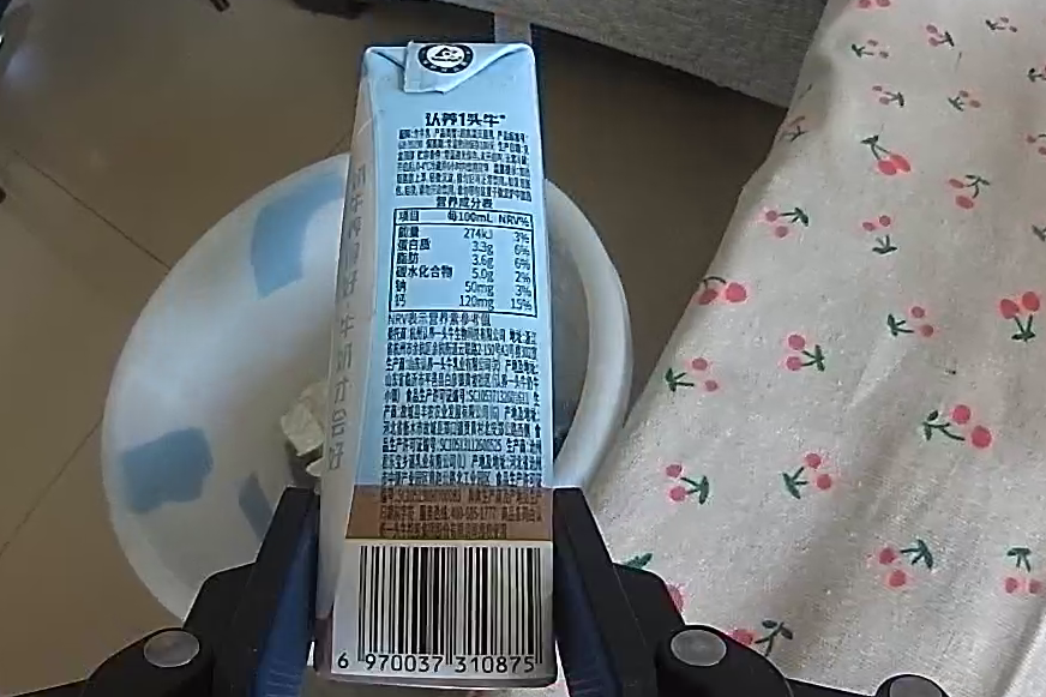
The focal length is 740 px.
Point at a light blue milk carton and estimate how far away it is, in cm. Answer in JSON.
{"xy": [433, 541], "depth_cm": 10.1}
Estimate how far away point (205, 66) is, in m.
0.93
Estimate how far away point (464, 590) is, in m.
0.10
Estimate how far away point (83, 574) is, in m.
0.58
